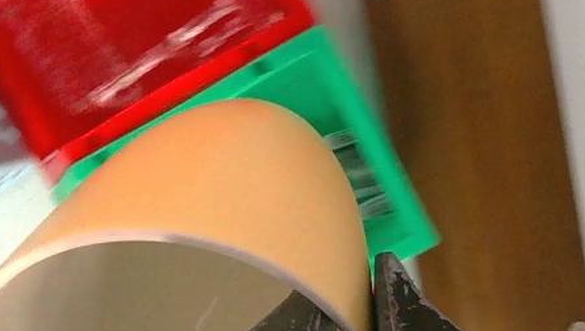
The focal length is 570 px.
The 3D distance between the surface at (140, 275) and the surface at (53, 176) comes to 0.20 meters.
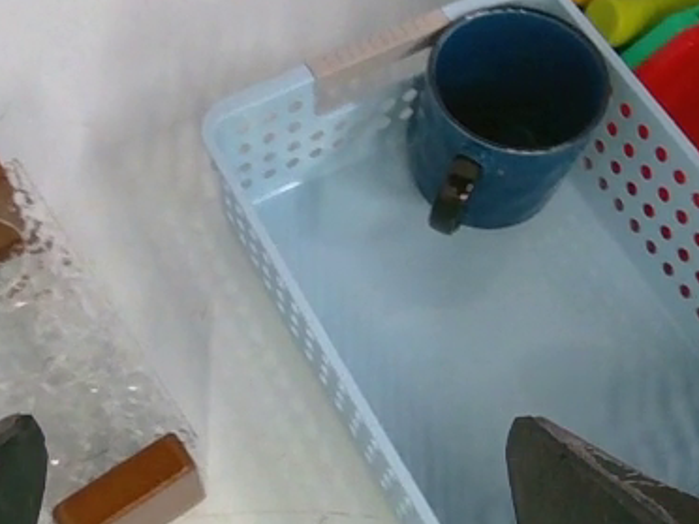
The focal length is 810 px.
The 3D distance between the surface at (566, 186) and the surface at (660, 77) comes to 0.07 meters.
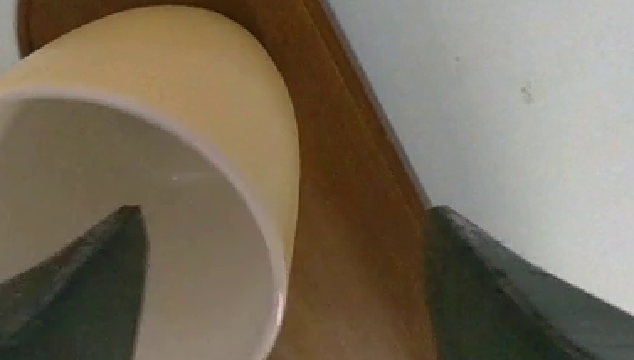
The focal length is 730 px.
The 3D distance between the surface at (322, 192) and the surface at (359, 68) comes to 0.04 meters.
